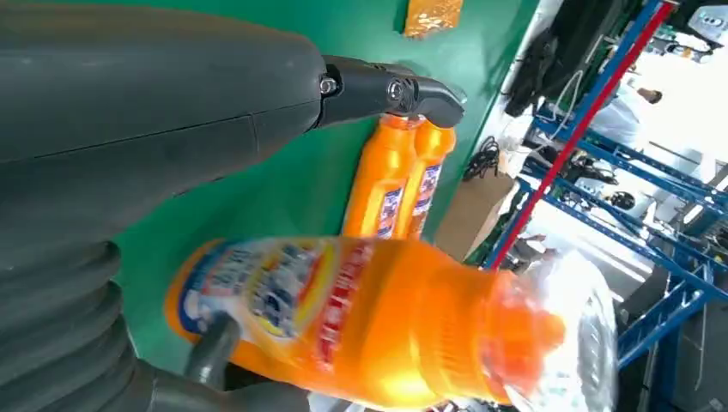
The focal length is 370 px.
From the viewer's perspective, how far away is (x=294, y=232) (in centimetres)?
46.3

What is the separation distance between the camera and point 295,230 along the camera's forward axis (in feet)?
1.52

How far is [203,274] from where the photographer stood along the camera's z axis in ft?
1.03

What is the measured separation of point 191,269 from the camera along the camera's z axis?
327mm

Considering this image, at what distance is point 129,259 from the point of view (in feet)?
0.93

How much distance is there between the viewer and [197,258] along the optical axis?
1.087 feet

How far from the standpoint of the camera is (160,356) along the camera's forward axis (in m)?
0.37
